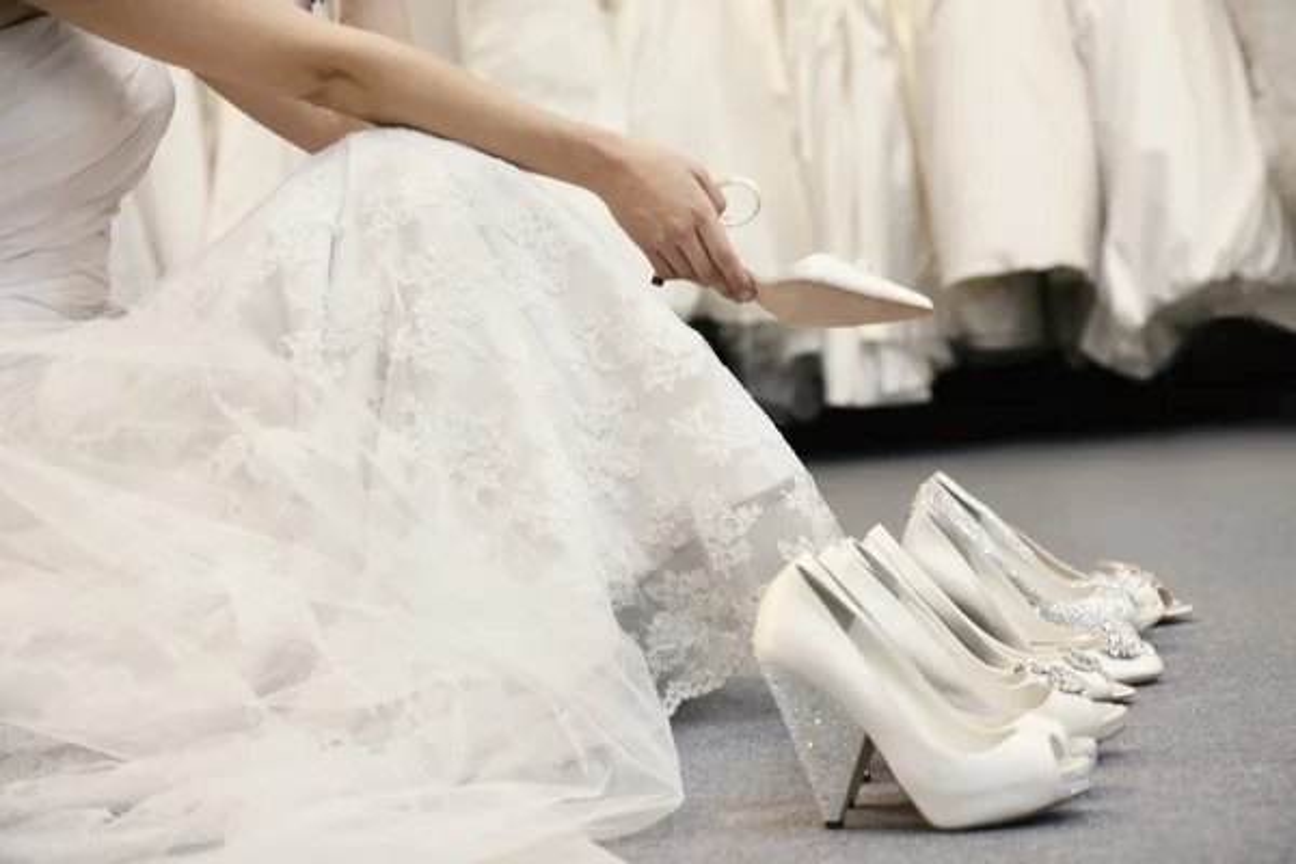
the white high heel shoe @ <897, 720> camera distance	1.68 metres
